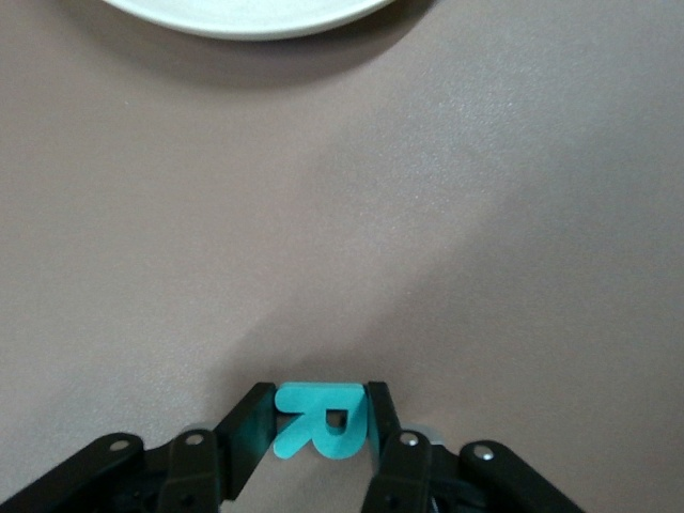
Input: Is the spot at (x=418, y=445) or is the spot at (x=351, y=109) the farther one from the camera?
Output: The spot at (x=351, y=109).
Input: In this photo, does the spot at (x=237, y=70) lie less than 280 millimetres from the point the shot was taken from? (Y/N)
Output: Y.
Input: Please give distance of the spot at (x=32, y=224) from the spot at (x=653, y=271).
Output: 246 millimetres.
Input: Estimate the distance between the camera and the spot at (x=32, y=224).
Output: 159 millimetres.
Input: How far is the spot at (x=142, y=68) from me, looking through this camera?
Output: 165 millimetres.
